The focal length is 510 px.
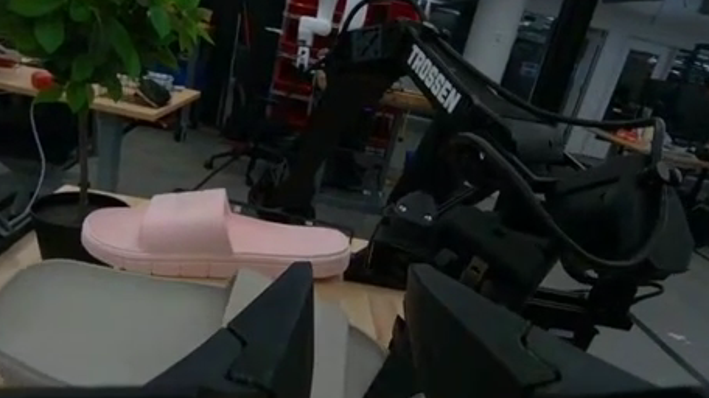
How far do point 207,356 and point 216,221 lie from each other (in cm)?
37.3

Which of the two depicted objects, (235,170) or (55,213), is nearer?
(55,213)

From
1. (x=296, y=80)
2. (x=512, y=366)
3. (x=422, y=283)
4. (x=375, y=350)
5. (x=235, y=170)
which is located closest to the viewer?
(x=512, y=366)

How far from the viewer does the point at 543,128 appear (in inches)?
16.75

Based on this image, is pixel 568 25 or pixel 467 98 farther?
pixel 568 25

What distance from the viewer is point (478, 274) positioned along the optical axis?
0.981 feet

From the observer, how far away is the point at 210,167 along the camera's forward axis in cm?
399.8

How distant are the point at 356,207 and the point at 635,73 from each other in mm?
3839

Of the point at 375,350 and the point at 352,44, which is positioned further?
the point at 352,44

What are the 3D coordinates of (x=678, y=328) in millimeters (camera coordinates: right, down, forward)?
(2140, 862, 3472)

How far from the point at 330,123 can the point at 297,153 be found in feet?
0.26

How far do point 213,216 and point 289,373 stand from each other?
373 millimetres

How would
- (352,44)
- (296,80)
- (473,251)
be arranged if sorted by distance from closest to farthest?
(473,251)
(352,44)
(296,80)

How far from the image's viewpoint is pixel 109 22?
47.7 centimetres

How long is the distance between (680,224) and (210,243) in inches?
13.45

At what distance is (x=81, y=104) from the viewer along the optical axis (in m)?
0.51

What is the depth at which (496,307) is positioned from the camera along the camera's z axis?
8.5 cm

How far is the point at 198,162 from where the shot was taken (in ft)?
13.31

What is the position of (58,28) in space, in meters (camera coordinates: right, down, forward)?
(-0.279, -0.161, 0.453)

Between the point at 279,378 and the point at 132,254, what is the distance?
39.2 centimetres

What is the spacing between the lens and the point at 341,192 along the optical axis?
3667 millimetres

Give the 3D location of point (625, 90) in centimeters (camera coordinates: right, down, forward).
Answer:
(286.7, -114.6, 556.4)

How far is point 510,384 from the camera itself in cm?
6.3
